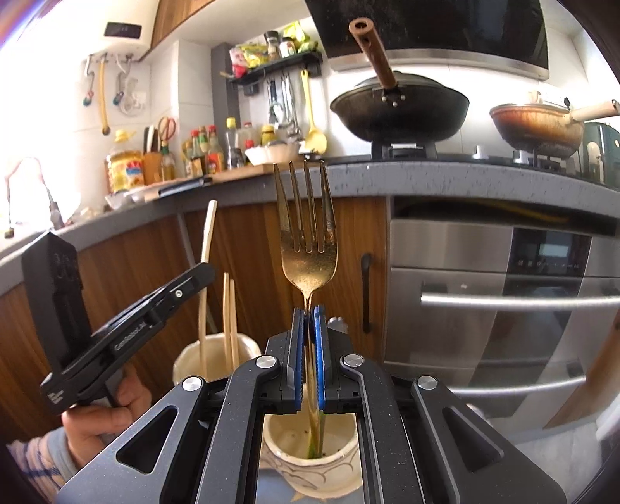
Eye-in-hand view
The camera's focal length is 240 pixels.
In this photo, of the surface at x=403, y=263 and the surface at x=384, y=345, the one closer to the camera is the surface at x=403, y=263.
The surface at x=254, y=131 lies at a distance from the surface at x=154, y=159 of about 17 in.
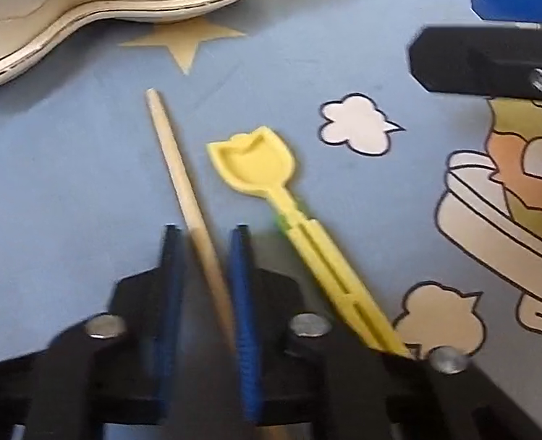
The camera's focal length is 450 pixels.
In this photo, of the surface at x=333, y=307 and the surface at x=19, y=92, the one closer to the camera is the surface at x=333, y=307.
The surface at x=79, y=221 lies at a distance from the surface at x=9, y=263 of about 1 in.
